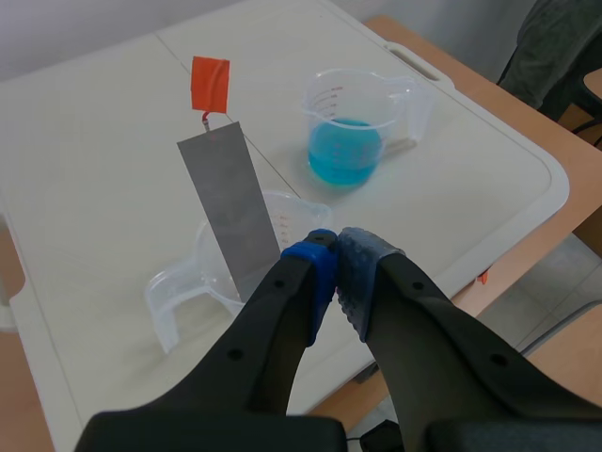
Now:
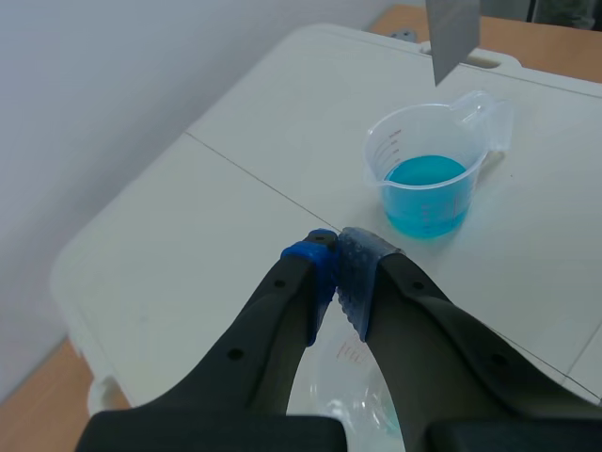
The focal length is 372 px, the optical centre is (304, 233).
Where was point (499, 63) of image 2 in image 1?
[437, 78]
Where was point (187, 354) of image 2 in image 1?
[89, 216]
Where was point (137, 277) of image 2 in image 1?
[60, 140]
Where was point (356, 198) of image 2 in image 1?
[288, 137]
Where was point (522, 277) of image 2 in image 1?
[394, 231]
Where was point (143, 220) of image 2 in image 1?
[83, 94]
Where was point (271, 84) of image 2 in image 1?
[249, 23]
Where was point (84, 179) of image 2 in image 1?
[27, 38]
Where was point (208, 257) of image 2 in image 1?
[138, 143]
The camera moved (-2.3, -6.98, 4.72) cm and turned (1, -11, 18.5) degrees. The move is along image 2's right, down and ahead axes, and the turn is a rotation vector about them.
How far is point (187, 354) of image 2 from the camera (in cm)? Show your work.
In image 1: (89, 216)
Lens distortion: small
With the camera's turn undone = (89, 216) rotated by (-1, 11, -18.5) degrees = (181, 276)
Shift in y = 276 - 354 = -78 px
Pixels from centre = 276 - 233 = 43 px
Depth = (focal length * move down - pixels from centre * move ahead) / shift = (372 * (-6.98) - 43 * 4.72) / (-78) = (-2596.56 - 202.96) / (-78) = -2799.52 / (-78) = 35.9 cm
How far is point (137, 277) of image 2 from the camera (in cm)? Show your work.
In image 1: (60, 140)
Lens distortion: small
With the camera's turn undone = (60, 140) rotated by (-1, 11, -18.5) degrees = (138, 219)
Shift in y = 219 - 277 = -58 px
Pixels from centre = 219 - 233 = -14 px
Depth = (focal length * move down - pixels from centre * move ahead) / shift = (372 * (-6.98) - (-14) * 4.72) / (-58) = (-2596.56 - (-66.08)) / (-58) = -2530.48 / (-58) = 43.6 cm
